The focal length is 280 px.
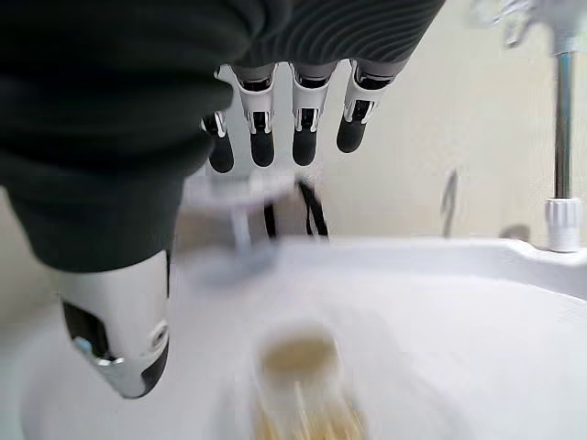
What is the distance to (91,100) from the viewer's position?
40 millimetres

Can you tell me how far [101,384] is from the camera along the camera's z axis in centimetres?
25.5

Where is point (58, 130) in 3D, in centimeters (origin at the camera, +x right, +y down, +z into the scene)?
(-3.3, -1.3, 4.0)

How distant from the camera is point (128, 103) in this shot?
0.042 metres

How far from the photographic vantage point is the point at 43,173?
42 millimetres

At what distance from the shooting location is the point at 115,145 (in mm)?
45

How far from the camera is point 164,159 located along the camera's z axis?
0.050m

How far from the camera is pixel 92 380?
259 millimetres

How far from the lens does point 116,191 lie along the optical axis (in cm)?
4.7

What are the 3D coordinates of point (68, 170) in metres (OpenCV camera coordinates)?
(-0.033, -0.008, 0.043)

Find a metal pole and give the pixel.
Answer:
(561,120)
